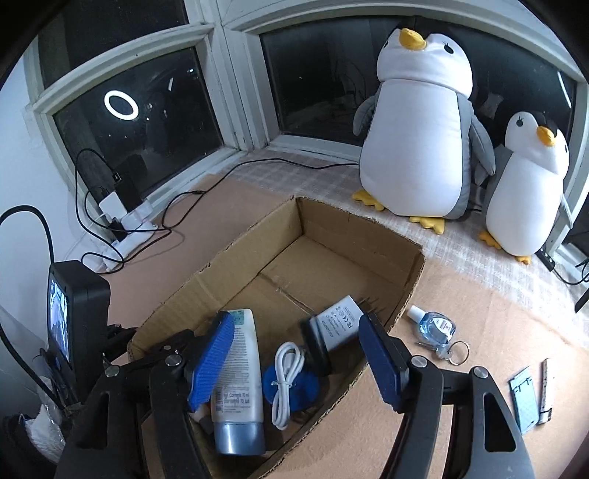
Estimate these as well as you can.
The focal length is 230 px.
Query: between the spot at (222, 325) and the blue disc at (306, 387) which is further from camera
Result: the blue disc at (306, 387)
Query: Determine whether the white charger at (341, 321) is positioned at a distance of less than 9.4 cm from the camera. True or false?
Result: false
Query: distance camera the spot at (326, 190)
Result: 38.2 cm
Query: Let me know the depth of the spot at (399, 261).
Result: 21.8 cm
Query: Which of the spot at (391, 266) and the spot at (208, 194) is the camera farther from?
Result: the spot at (208, 194)
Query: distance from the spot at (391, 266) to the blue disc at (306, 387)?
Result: 15.0 cm
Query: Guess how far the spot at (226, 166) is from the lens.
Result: 51.4 cm
